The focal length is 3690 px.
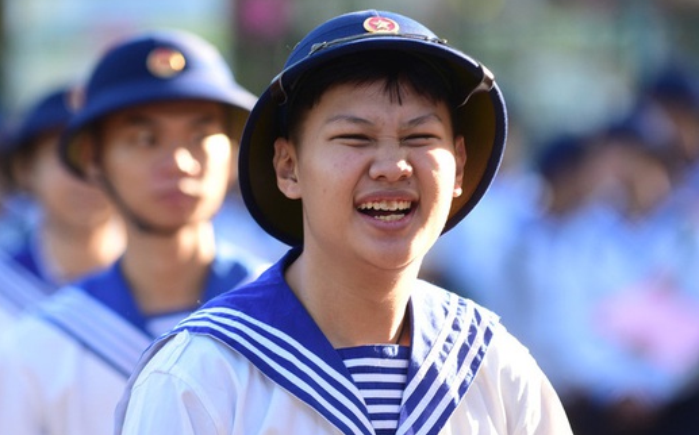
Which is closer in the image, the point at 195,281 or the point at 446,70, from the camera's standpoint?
the point at 446,70

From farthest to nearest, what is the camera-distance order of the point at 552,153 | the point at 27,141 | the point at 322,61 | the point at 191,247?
the point at 552,153 → the point at 27,141 → the point at 191,247 → the point at 322,61

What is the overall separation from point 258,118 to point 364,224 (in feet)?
1.63

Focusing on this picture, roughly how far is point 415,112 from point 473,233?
55.4 ft

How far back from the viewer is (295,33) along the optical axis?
39.1 metres

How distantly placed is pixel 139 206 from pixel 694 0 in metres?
25.7

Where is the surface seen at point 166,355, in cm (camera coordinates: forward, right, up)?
(714, -35, -27)

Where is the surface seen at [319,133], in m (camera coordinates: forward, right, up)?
(7.31, -0.06, 0.17)

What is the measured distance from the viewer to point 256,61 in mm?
38768

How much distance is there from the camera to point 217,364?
23.2 feet

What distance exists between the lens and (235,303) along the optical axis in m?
7.42

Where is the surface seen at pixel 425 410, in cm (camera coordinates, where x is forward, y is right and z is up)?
(733, 15, -38)

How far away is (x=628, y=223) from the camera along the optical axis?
22251mm

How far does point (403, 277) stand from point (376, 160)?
44 centimetres

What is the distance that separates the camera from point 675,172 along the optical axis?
2258cm

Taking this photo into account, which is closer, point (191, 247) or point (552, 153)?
point (191, 247)

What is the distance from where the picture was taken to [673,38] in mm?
37016

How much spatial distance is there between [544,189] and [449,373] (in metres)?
18.4

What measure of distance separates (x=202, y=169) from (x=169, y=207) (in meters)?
0.14

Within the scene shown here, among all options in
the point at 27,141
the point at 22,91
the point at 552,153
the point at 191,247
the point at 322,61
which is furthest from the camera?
the point at 22,91

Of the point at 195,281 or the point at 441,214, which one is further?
the point at 195,281

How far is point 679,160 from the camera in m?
23.0

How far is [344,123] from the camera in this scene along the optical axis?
723cm
